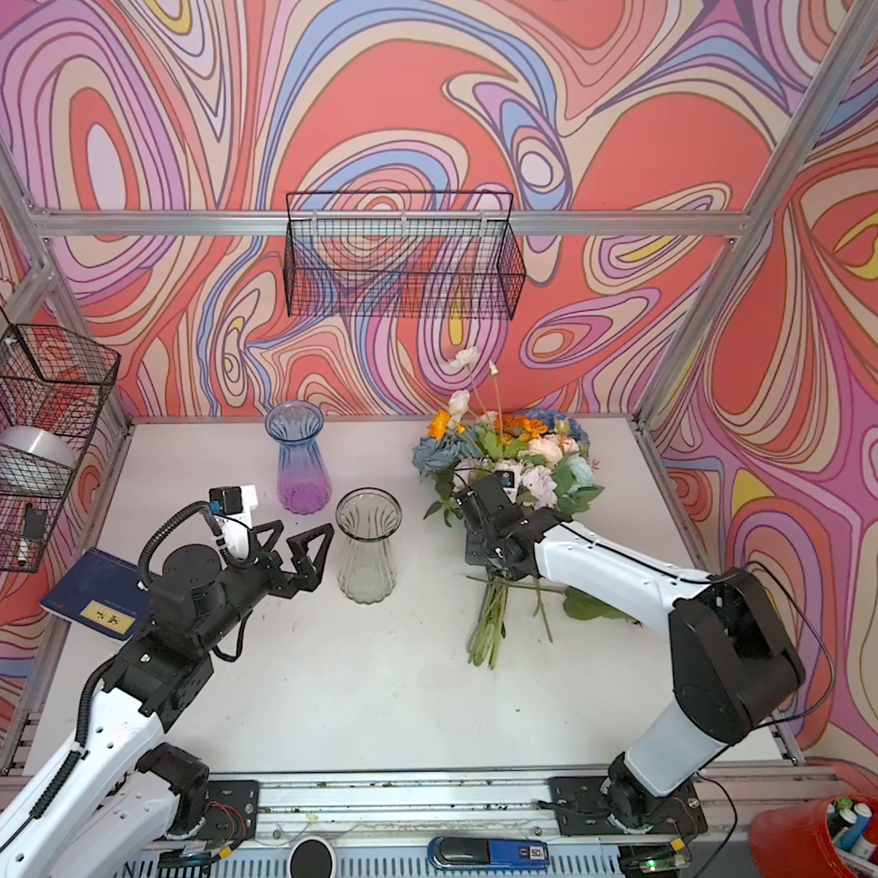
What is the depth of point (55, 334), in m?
0.842
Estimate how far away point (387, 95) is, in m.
0.820
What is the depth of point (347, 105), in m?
0.825
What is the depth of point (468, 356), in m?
1.032
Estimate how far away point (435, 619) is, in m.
0.925
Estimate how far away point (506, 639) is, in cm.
91.0
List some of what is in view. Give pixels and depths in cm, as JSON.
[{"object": "aluminium base rail", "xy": [383, 829], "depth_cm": 73.5}, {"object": "round black speaker", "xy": [311, 862], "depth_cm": 66.3}, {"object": "white tape roll", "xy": [35, 460], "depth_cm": 71.2}, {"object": "red pen cup", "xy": [847, 843], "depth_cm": 66.5}, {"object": "blue black device", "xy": [453, 853], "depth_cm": 66.5}]
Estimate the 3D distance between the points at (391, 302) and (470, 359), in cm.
19.7
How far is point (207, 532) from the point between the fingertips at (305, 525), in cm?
15.0
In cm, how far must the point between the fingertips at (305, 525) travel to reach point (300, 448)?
23.6
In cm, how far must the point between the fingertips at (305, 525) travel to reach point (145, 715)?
29.8
